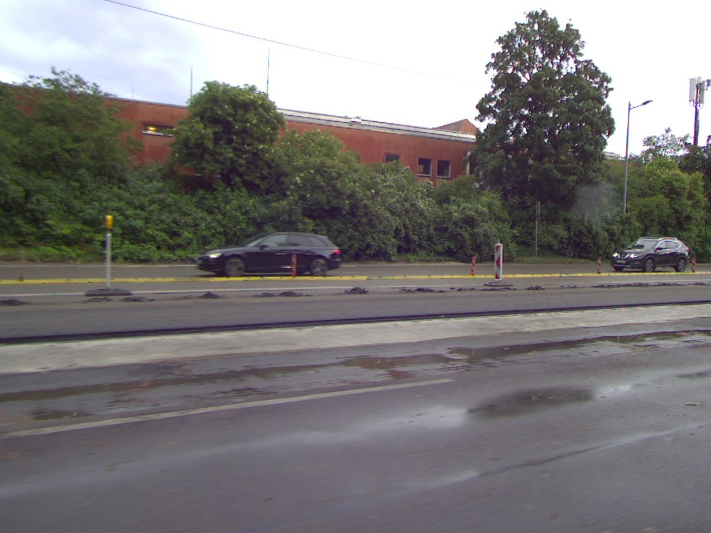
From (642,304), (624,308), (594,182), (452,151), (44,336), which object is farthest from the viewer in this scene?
(452,151)

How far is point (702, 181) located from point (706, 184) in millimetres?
934

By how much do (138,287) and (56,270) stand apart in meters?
6.28

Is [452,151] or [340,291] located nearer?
[340,291]

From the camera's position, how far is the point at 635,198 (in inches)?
1421

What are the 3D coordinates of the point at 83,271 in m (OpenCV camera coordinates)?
(-8.07, 0.15, 17.23)

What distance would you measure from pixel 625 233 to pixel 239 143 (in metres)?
24.3

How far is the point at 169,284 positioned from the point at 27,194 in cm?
1181

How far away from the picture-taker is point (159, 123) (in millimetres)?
32204

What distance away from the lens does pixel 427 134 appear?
125 feet

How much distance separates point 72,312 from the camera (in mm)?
9289

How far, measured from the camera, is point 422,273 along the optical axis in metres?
19.8

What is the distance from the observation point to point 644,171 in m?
39.2

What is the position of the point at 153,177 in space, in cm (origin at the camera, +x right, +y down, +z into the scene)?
(-931, -395, 2651)

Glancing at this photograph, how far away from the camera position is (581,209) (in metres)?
34.2

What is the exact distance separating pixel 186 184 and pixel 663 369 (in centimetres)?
2648

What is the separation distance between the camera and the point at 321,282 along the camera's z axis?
51.2 feet

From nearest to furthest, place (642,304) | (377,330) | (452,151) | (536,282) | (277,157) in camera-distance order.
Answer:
(377,330) → (642,304) → (536,282) → (277,157) → (452,151)

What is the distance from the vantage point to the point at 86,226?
22.6 m

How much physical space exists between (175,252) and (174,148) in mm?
5560

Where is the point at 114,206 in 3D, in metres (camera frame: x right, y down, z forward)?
(-10.06, -2.42, 24.11)

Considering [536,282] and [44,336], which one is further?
[536,282]
